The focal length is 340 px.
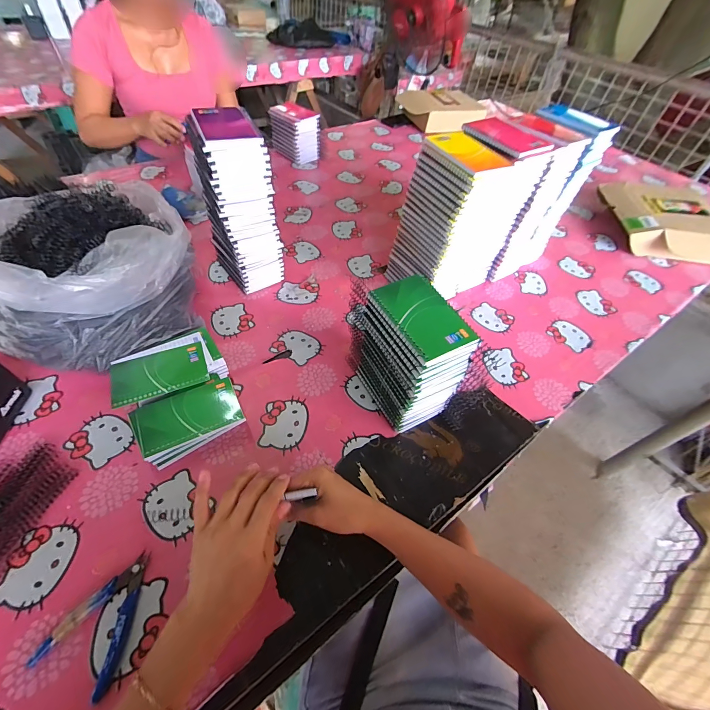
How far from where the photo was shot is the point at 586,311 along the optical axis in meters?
0.758

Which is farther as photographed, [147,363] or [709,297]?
[709,297]

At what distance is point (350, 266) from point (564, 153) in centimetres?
44.5

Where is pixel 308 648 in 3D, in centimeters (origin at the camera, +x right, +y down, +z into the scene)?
(-5.3, 33.1, 38.4)

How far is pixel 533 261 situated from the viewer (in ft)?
2.779

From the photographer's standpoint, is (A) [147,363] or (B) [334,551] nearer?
(B) [334,551]

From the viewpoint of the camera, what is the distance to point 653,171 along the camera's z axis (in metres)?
1.303

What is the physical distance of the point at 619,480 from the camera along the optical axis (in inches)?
63.26

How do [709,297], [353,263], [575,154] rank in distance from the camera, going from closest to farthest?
[575,154] < [353,263] < [709,297]

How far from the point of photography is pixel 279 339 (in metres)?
0.635

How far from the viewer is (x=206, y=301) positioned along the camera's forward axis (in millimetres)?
678

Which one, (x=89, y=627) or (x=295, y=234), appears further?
(x=295, y=234)

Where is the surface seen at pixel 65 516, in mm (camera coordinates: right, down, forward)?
(-366, 204, 431)

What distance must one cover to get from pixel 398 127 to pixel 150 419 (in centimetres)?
140.0

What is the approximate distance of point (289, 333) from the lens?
644 mm

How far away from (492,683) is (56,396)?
0.775 meters

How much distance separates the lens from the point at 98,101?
1.007 meters

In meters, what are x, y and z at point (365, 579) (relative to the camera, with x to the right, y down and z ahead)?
(0.012, 0.273, 0.413)

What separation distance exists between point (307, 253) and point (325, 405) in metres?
0.416

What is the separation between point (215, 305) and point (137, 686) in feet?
1.798

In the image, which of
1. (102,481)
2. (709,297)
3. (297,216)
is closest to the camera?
(102,481)

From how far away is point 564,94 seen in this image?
1.513 m

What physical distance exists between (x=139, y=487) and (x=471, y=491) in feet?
1.502
